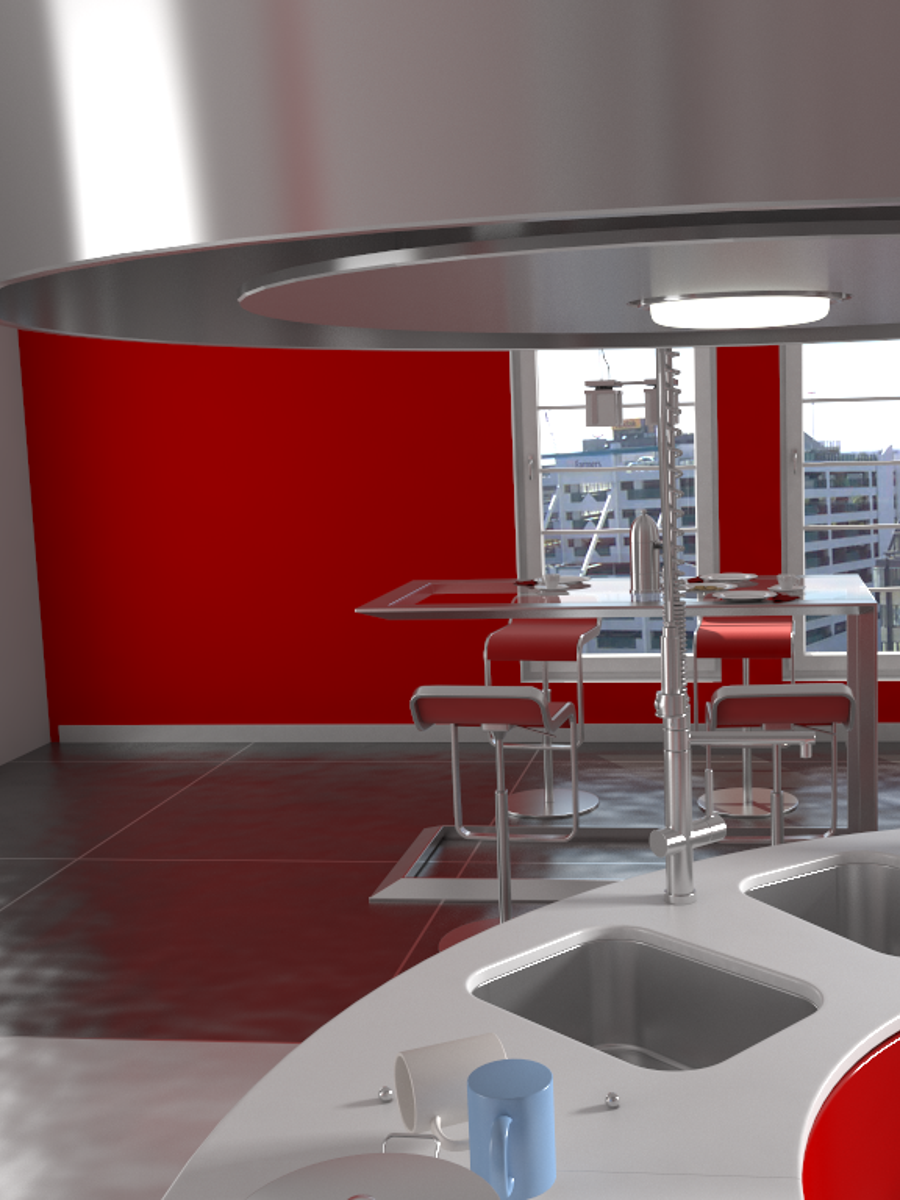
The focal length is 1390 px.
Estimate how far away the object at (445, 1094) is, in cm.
139.1
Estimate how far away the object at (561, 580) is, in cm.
514.7
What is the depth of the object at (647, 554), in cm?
482.4
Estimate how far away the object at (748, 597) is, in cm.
457.0
